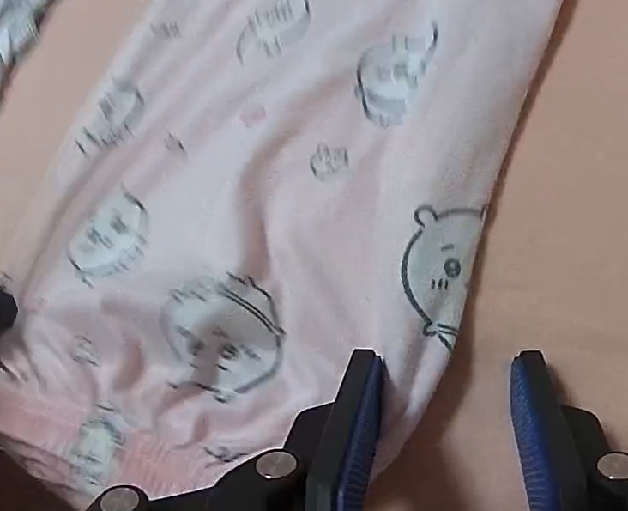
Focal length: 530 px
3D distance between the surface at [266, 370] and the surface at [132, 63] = 20 cm
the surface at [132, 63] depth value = 27 cm
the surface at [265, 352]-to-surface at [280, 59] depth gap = 5 cm
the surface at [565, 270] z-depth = 13 cm
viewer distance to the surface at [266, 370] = 16 cm
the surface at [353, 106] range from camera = 18 cm
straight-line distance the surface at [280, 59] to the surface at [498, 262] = 12 cm
